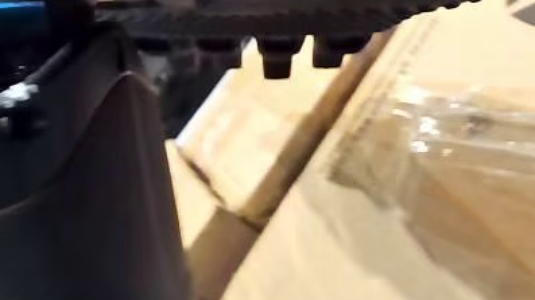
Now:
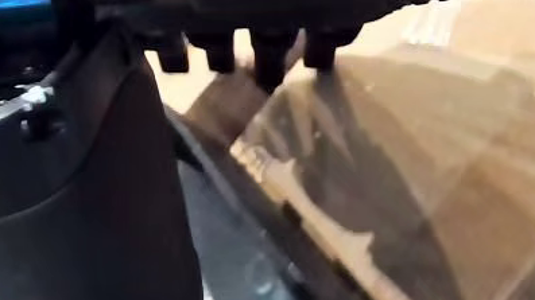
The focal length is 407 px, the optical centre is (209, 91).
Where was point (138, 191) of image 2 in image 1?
on the gripper
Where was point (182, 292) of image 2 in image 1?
on the gripper
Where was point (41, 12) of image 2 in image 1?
on the gripper
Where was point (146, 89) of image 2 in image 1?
on the gripper
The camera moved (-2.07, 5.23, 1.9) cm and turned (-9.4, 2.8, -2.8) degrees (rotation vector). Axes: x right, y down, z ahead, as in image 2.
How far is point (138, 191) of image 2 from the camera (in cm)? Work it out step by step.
In image 1: it moves with the camera, so can't triangulate
Depth ≈ 6.1 cm
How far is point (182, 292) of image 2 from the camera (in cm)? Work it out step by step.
In image 1: it moves with the camera, so can't triangulate
Depth ≈ 7.2 cm
